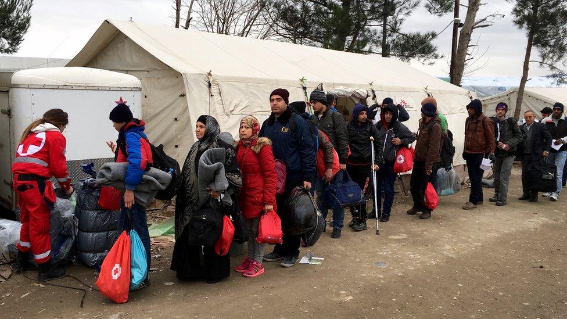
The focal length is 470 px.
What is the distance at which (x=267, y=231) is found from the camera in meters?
4.46

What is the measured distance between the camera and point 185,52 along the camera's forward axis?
7789 millimetres

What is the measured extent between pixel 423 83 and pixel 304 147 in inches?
299

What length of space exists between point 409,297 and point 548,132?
18.7ft

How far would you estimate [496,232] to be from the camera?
6.70 metres

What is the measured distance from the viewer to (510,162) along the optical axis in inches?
330

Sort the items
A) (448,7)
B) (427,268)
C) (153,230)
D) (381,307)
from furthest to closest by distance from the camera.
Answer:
(448,7), (153,230), (427,268), (381,307)

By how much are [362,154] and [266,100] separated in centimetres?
206

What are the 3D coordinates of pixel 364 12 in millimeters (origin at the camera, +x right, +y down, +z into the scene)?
(2707, -4909, 15625)

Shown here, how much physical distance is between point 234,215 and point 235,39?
229 inches

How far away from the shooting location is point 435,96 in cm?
1120

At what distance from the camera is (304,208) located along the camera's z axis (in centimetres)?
471

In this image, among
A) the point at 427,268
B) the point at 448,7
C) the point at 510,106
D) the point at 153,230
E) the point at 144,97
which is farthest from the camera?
the point at 510,106

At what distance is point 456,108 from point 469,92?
1.20 m

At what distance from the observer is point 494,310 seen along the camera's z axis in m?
4.18

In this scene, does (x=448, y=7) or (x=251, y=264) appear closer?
(x=251, y=264)

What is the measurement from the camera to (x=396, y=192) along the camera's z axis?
9.48 metres

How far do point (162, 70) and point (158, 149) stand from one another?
10.3 ft

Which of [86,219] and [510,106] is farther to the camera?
[510,106]

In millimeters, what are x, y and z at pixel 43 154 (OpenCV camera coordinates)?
(-2199, -48, 4293)

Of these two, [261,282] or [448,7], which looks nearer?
[261,282]

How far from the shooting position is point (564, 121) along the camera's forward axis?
8820 mm

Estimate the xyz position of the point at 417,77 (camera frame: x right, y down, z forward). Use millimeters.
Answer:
(3451, -2111, 12055)
